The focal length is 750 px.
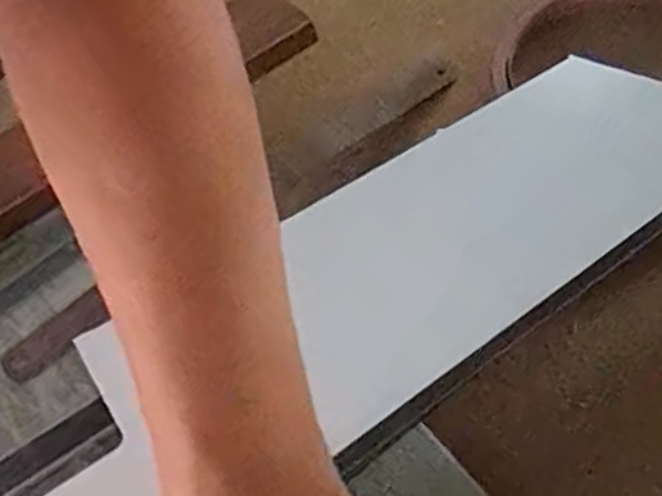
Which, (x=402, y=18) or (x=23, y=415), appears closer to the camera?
(x=23, y=415)

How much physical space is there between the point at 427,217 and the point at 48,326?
0.829ft

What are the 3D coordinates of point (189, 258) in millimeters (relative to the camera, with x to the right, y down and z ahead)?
(-43, 3, 242)

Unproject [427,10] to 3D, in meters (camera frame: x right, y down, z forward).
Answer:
(0.073, -0.178, 0.548)

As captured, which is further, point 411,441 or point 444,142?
point 444,142

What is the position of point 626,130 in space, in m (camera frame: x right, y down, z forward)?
(0.171, -0.068, 0.415)

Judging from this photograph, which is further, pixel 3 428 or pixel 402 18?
pixel 402 18

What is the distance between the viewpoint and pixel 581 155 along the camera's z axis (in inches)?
17.16

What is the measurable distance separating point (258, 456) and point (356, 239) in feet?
1.13

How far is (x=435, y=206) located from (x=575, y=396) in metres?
0.19

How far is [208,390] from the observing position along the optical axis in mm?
239

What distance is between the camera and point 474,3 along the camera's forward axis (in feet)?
1.77

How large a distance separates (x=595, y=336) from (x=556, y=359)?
0.078 ft

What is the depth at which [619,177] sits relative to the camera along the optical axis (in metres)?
0.43

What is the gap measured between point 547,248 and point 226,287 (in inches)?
11.56

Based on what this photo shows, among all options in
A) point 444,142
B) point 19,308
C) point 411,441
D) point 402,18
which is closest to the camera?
point 411,441

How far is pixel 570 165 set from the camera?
44.3cm

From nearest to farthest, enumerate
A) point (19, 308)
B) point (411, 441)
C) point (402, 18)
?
point (411, 441), point (19, 308), point (402, 18)

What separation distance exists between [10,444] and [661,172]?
354mm

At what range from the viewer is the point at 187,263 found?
0.24 metres

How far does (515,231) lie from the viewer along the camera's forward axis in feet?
1.61

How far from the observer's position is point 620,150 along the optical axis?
1.378 ft

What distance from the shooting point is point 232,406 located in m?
0.24
